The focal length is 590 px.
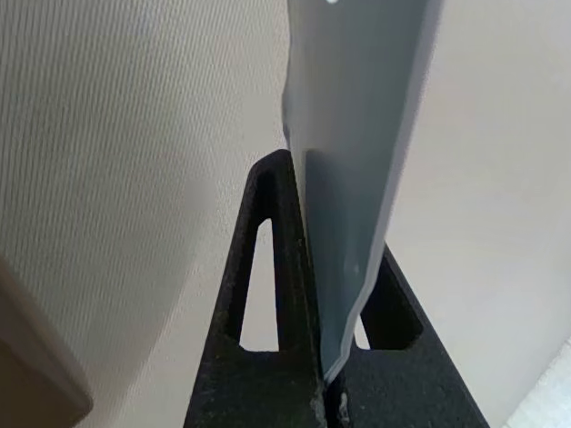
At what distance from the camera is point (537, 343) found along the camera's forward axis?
92.5cm

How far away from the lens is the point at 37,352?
150 millimetres

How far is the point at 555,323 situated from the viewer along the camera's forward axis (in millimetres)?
945

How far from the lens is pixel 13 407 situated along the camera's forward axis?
15.3 cm

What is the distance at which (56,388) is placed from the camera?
6.34 inches
